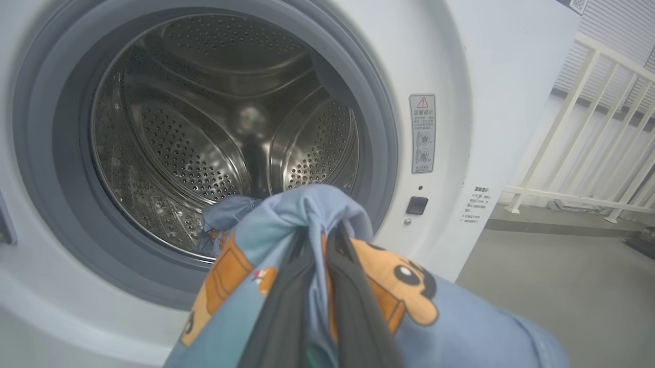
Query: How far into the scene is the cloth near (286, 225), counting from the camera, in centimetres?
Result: Estimated at 9.2 cm.
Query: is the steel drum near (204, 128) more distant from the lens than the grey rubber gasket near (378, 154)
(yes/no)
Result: Yes.
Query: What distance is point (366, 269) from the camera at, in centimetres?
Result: 8.5 cm, roughly.
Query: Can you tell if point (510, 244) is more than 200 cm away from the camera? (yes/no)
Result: No.
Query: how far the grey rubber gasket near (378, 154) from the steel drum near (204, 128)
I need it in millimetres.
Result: 439 mm
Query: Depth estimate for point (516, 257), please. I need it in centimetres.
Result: Point (516, 257) sits about 120.4 cm away.
